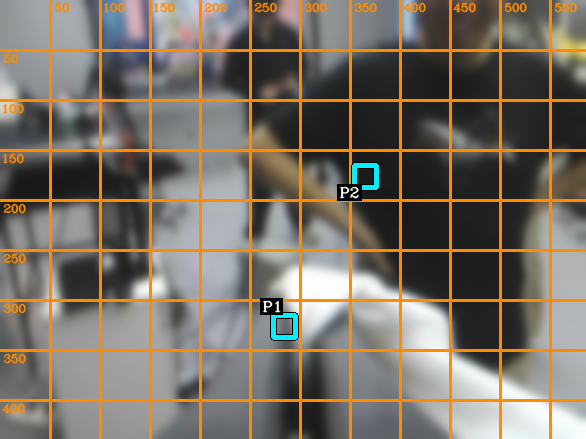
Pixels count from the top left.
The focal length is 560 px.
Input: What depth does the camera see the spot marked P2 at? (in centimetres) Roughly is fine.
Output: 103 cm
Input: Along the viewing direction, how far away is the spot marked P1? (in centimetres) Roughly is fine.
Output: 10 cm
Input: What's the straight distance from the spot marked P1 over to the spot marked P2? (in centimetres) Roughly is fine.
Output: 95 cm
